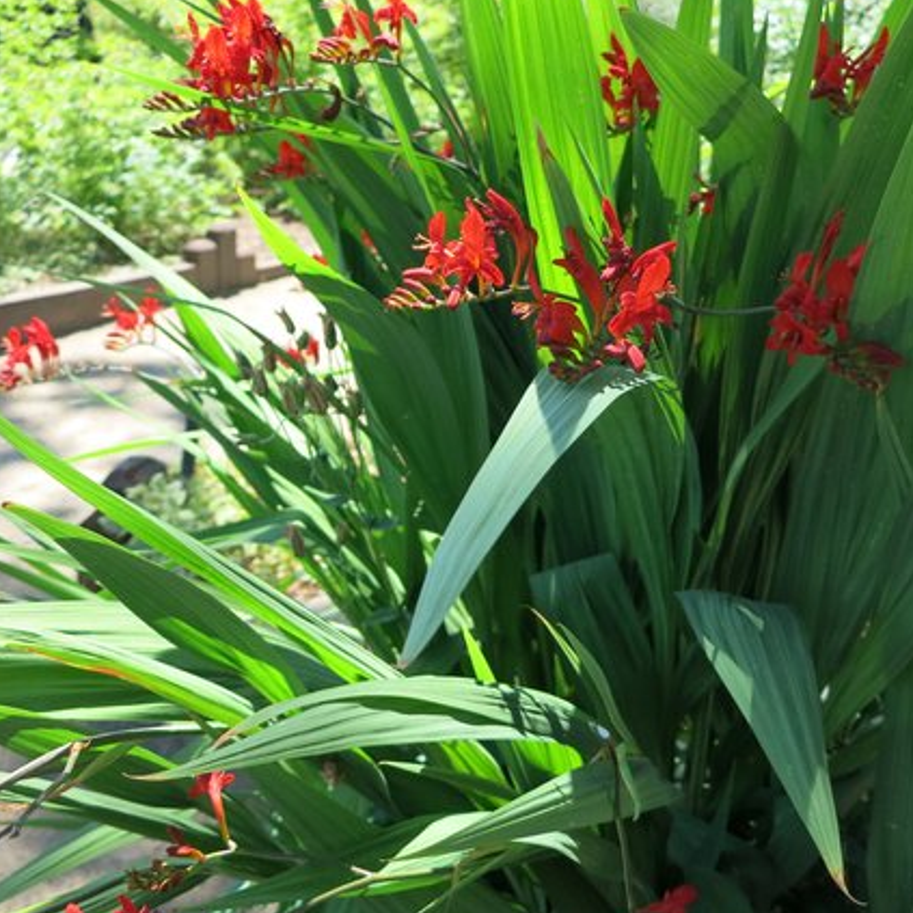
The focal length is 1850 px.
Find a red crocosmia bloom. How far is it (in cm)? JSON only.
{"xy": [827, 316], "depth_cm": 113.9}
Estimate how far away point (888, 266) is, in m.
1.14
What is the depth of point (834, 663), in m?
1.27
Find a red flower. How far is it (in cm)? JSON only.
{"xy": [616, 298], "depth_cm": 113.8}
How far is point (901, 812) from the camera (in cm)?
124.5
